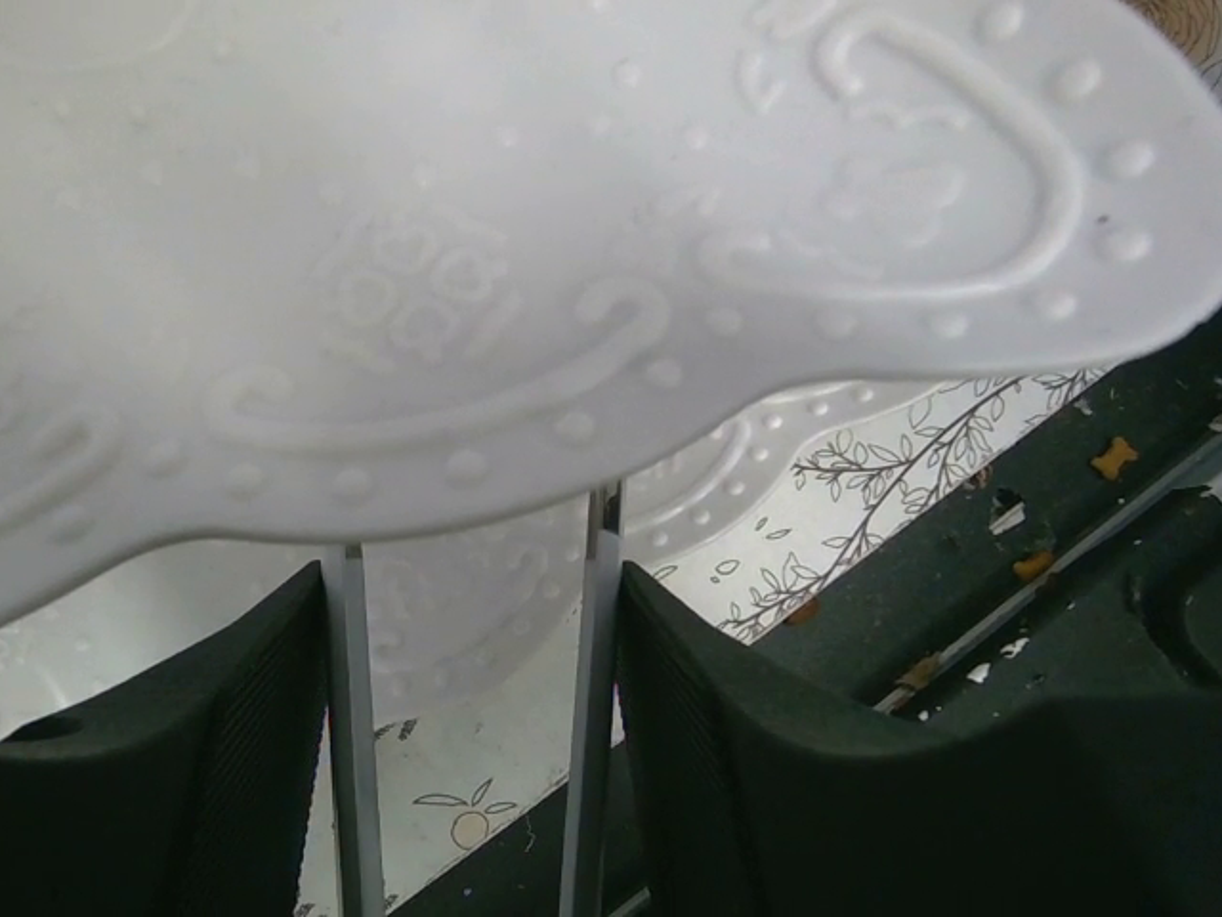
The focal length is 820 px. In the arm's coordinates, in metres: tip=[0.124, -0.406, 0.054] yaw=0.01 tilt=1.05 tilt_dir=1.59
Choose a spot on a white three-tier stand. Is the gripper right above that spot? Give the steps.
White three-tier stand: pixel (440, 251)
Where the gripper would land: (476, 570)
Error right in the image ≈ 0.000 m
Error up in the image ≈ 0.021 m
Image right, in the arm's axes = (cos(yaw), sin(yaw)) = (cos(0.01), sin(0.01)) = (1.000, 0.010)
Image up, in the arm's axes = (-sin(yaw), cos(yaw)) = (-0.010, 1.000)
Move = error right * image right + error up * image up = 0.000 * (1.000, 0.010) + 0.021 * (-0.010, 1.000) = (0.000, 0.021) m
Goal = tip + move = (0.124, -0.406) + (0.000, 0.021) = (0.124, -0.385) m
Length of the move = sqrt(0.000^2 + 0.021^2) = 0.021 m
Lined up (within 0.02 m)? 0.021 >= 0.02, so no
